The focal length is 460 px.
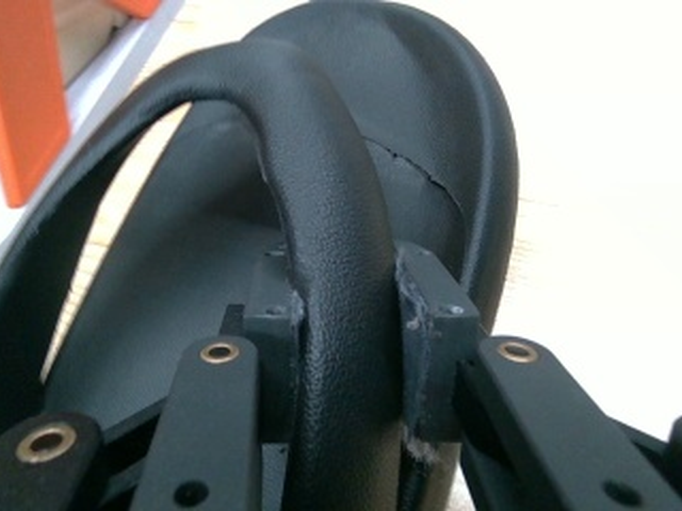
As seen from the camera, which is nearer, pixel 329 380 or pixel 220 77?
pixel 329 380

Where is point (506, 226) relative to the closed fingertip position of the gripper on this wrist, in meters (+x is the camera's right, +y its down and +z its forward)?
(0.045, -0.014, 0.016)

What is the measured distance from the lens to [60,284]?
0.158 metres

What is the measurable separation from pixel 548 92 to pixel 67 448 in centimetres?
19.8

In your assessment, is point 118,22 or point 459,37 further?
point 118,22

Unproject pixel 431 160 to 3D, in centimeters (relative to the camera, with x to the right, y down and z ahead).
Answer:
(3.0, -3.2, 15.7)

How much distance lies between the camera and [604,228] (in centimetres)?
16.2

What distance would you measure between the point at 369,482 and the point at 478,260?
62mm

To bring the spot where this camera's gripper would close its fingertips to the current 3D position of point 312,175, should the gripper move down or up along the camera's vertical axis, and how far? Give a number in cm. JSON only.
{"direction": "up", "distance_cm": 2.2}

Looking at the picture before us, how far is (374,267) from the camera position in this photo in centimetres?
8.8

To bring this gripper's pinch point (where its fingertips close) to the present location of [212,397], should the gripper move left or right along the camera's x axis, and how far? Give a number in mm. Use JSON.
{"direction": "left", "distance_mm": 17}

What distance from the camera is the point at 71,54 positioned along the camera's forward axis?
0.636 ft

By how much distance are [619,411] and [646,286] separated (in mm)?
41

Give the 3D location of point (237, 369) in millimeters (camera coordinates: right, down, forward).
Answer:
(-15, 17, 68)

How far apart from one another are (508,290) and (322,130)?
0.092 metres

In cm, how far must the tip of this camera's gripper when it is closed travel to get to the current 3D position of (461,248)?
4.0

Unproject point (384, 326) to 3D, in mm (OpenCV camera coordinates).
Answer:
(8, 13, 86)

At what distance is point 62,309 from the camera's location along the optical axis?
0.162m

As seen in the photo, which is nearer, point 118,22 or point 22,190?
point 22,190

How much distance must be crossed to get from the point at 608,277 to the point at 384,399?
10.7 centimetres

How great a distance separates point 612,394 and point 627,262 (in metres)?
0.044

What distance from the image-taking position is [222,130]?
0.598ft

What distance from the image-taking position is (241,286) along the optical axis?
0.529 feet

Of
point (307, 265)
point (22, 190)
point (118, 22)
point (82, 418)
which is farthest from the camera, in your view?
point (118, 22)

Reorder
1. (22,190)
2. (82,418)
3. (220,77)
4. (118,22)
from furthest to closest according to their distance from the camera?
1. (118,22)
2. (22,190)
3. (220,77)
4. (82,418)

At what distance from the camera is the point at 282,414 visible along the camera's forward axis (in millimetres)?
78

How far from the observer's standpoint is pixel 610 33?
0.654 feet
